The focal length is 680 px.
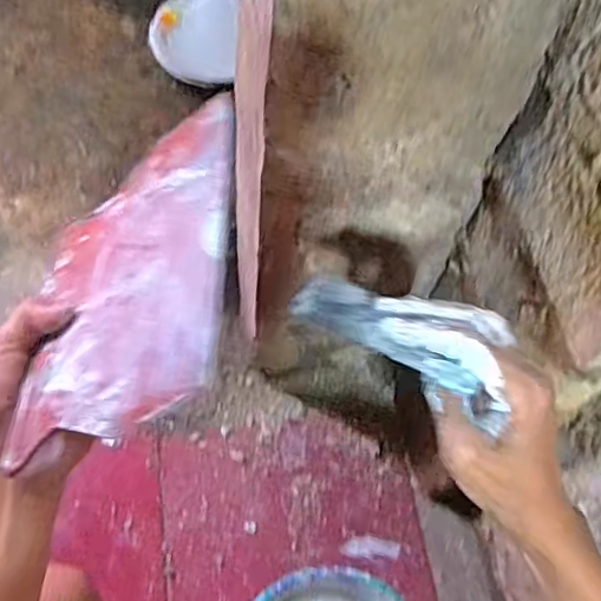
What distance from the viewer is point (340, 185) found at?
20.81 inches

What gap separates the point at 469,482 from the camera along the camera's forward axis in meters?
0.35

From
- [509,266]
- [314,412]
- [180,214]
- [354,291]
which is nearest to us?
[180,214]

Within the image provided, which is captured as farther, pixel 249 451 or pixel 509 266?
pixel 249 451

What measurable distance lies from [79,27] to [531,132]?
0.99 metres

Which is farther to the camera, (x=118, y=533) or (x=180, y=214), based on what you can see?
(x=118, y=533)

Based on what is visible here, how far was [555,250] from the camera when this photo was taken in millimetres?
463

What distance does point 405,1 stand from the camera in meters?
0.38

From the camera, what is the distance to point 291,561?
2.504 ft

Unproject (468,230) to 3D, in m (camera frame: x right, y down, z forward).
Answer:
(0.143, -0.058, 0.601)

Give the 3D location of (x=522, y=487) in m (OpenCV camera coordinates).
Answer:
(0.114, 0.098, 0.356)

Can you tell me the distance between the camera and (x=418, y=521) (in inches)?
31.42

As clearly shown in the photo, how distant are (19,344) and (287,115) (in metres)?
0.23

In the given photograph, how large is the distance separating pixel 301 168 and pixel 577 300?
21.1cm

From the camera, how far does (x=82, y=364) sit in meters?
0.33

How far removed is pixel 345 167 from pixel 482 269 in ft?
0.53

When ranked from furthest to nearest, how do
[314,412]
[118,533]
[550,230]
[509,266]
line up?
[314,412] → [118,533] → [509,266] → [550,230]

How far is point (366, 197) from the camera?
1.800 ft

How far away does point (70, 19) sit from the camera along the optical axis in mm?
1222

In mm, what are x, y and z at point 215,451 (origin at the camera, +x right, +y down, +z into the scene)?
(-106, 186, 817)

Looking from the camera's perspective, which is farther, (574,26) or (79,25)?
(79,25)

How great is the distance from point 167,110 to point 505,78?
0.80m

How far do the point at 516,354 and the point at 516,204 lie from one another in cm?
17.6
